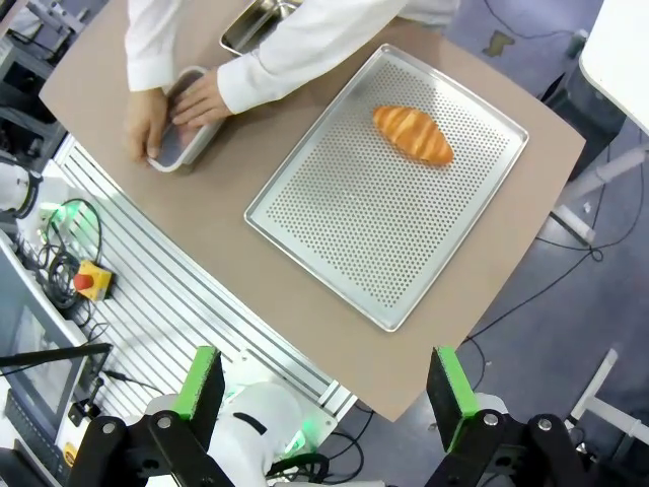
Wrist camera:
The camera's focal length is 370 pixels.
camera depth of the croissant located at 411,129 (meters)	0.529
